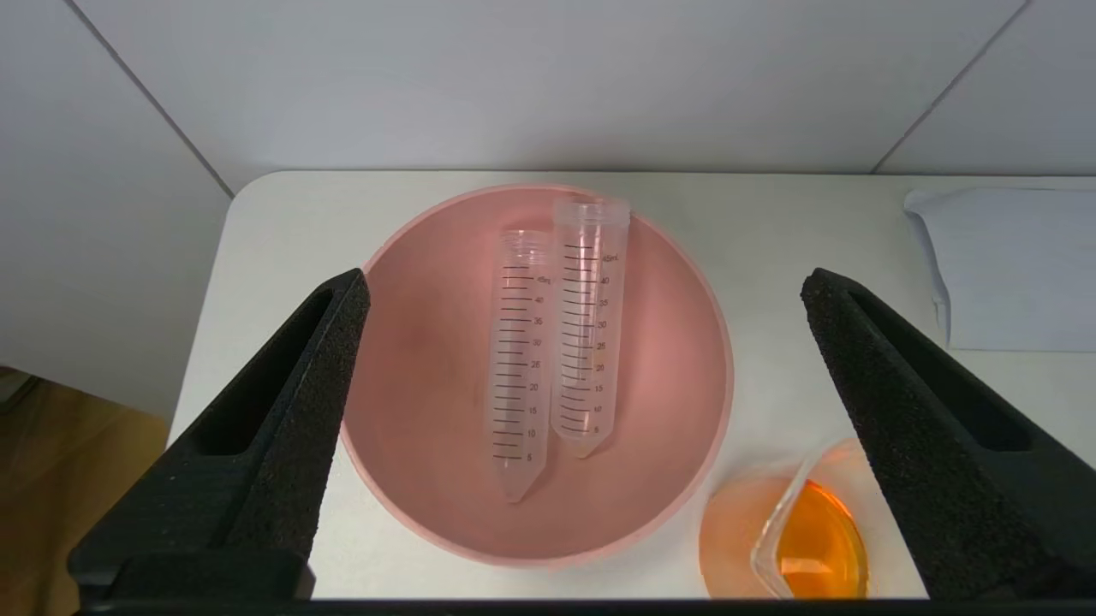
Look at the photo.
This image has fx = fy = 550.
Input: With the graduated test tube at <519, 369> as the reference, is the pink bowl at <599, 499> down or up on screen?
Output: down
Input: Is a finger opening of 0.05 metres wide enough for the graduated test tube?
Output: Yes
